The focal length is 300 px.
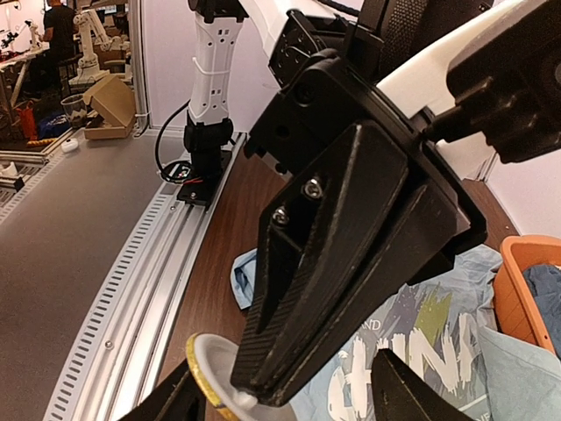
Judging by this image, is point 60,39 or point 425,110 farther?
point 60,39

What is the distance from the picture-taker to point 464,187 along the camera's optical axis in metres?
0.104

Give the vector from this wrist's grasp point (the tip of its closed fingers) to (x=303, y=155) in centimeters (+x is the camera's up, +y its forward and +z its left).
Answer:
(7.5, 2.0, -0.6)

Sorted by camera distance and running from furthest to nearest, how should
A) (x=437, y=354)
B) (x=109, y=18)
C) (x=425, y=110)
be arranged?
(x=109, y=18)
(x=437, y=354)
(x=425, y=110)

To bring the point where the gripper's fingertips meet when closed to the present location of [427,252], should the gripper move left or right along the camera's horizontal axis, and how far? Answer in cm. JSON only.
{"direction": "right", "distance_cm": 4.0}

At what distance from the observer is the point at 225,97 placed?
47.2 cm

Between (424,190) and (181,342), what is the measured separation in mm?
350

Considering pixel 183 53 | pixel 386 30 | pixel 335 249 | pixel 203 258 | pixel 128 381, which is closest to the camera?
pixel 335 249

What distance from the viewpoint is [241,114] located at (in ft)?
2.485

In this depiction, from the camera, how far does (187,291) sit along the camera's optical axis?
395mm

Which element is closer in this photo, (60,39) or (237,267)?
(237,267)

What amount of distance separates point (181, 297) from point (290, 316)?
36.5 cm

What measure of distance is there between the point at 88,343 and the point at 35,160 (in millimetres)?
588

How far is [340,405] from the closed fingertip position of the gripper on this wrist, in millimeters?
267

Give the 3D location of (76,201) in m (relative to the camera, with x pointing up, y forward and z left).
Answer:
(0.014, 0.506, 0.424)

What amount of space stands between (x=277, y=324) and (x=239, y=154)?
653 millimetres

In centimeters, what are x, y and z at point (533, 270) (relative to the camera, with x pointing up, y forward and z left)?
(-10.9, 38.8, -43.8)

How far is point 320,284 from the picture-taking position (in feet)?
0.220

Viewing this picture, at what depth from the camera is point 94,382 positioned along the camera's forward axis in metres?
0.265

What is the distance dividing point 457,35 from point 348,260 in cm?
7.8

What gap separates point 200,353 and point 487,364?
417 millimetres

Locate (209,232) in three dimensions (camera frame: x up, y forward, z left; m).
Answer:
(-0.041, 0.489, 0.127)

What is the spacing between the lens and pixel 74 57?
2.380 metres

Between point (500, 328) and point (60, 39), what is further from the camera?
point (60, 39)

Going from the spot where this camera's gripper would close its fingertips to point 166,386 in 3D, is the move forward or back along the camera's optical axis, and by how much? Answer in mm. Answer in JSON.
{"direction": "back", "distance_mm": 23}

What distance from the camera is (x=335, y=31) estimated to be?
199 mm

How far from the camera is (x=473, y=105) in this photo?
6.4cm
